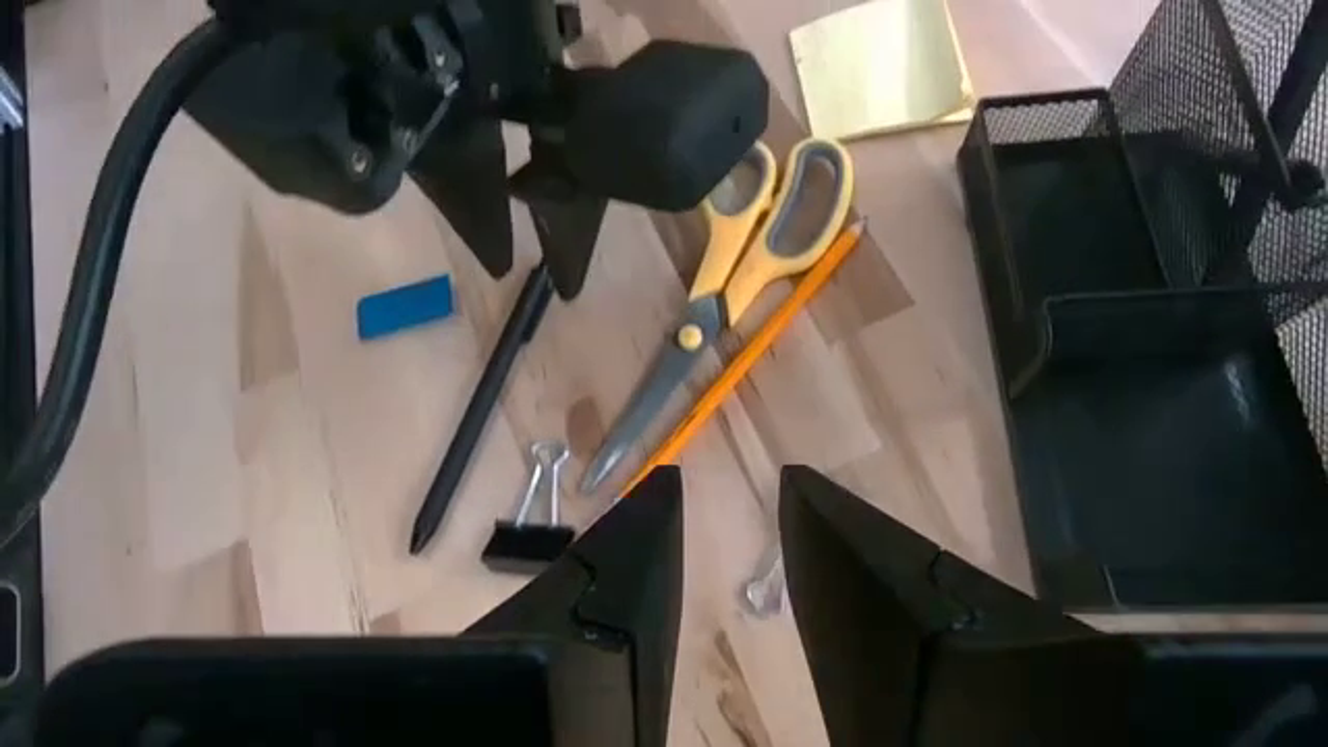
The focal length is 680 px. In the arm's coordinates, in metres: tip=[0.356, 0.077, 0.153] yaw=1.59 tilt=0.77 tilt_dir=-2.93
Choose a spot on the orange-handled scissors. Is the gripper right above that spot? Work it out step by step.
Orange-handled scissors: pixel (772, 227)
Spot straight below the gripper: (781, 582)
Error right in the picture ≈ 0.006 m
Error up in the picture ≈ 0.151 m
Picture right, in the arm's axes = (cos(yaw), sin(yaw)) = (cos(1.59), sin(1.59)) = (-0.019, 1.000)
Picture up, in the arm's axes = (-sin(yaw), cos(yaw)) = (-1.000, -0.019)
Move = error right × picture right + error up × picture up = 0.006 × (-0.019, 1.000) + 0.151 × (-1.000, -0.019) = (-0.151, 0.003) m
Target = tip + move = (0.356, 0.077) + (-0.151, 0.003) = (0.205, 0.080) m
Length of the move = √((-0.151)² + 0.003²) = 0.151 m
Lined up (within 0.02 m)? 0.151 ≥ 0.02, so no
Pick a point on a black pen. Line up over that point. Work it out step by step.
Black pen: pixel (528, 324)
Spot straight below the gripper: (781, 582)
Error right in the picture ≈ -0.107 m
Error up in the picture ≈ 0.113 m
Picture right, in the arm's axes = (cos(yaw), sin(yaw)) = (cos(1.59), sin(1.59)) = (-0.019, 1.000)
Picture up, in the arm's axes = (-sin(yaw), cos(yaw)) = (-1.000, -0.019)
Move = error right × picture right + error up × picture up = -0.107 × (-0.019, 1.000) + 0.113 × (-1.000, -0.019) = (-0.111, -0.109) m
Target = tip + move = (0.356, 0.077) + (-0.111, -0.109) = (0.245, -0.032) m
Length of the move = √((-0.111)² + (-0.109)²) = 0.156 m
Lined up before the move (within 0.02 m)? 0.156 ≥ 0.02, so no
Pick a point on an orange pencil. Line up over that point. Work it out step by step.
Orange pencil: pixel (845, 241)
Spot straight below the gripper: (781, 582)
Error right in the picture ≈ 0.037 m
Error up in the picture ≈ 0.144 m
Picture right, in the arm's axes = (cos(yaw), sin(yaw)) = (cos(1.59), sin(1.59)) = (-0.019, 1.000)
Picture up, in the arm's axes = (-sin(yaw), cos(yaw)) = (-1.000, -0.019)
Move = error right × picture right + error up × picture up = 0.037 × (-0.019, 1.000) + 0.144 × (-1.000, -0.019) = (-0.145, 0.034) m
Target = tip + move = (0.356, 0.077) + (-0.145, 0.034) = (0.211, 0.111) m
Length of the move = √((-0.145)² + 0.034²) = 0.149 m
Lined up before the move (within 0.02 m)? 0.149 ≥ 0.02, so no
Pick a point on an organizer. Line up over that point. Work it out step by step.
Organizer: pixel (1146, 183)
Spot straight below the gripper: (781, 582)
Error right in the picture ≈ 0.147 m
Error up in the picture ≈ 0.139 m
Picture right, in the arm's axes = (cos(yaw), sin(yaw)) = (cos(1.59), sin(1.59)) = (-0.019, 1.000)
Picture up, in the arm's axes = (-sin(yaw), cos(yaw)) = (-1.000, -0.019)
Move = error right × picture right + error up × picture up = 0.147 × (-0.019, 1.000) + 0.139 × (-1.000, -0.019) = (-0.142, 0.144) m
Target = tip + move = (0.356, 0.077) + (-0.142, 0.144) = (0.214, 0.221) m
Length of the move = √((-0.142)² + 0.144²) = 0.202 m
Lined up before the move (within 0.02 m)? 0.202 ≥ 0.02, so no
